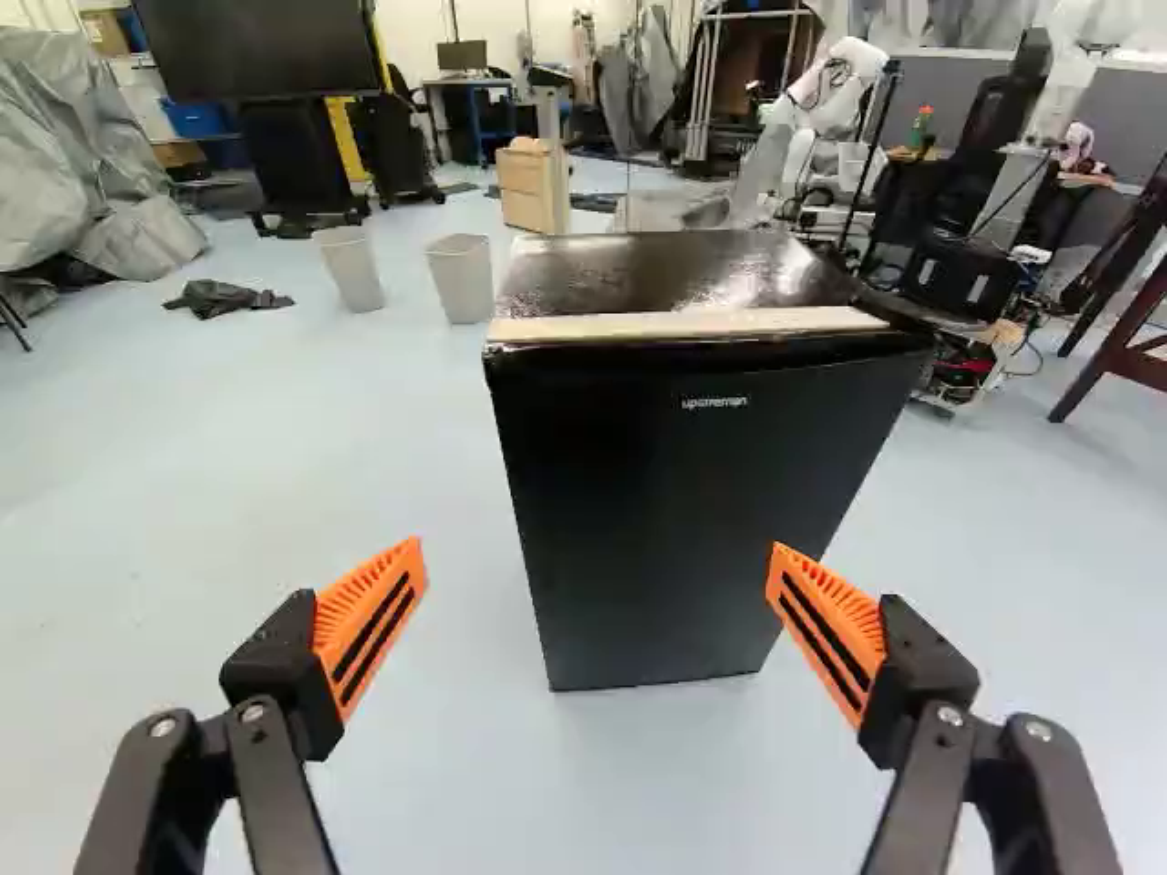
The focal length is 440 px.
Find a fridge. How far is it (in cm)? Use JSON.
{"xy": [677, 518], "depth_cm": 59.8}
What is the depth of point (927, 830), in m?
0.080
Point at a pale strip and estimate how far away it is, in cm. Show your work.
Position in the image: (684, 325)
Edges: (487, 332), (875, 317)
Size in pixels = sqrt((875 - 487)**2 + (332 - 317)**2) = 388 px
True size ~ 43.0 cm
Depth = focal length * true size / size in pixels = 440 * 43.0 / 388 = 48.8 cm
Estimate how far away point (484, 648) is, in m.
1.002
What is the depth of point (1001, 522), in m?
1.290
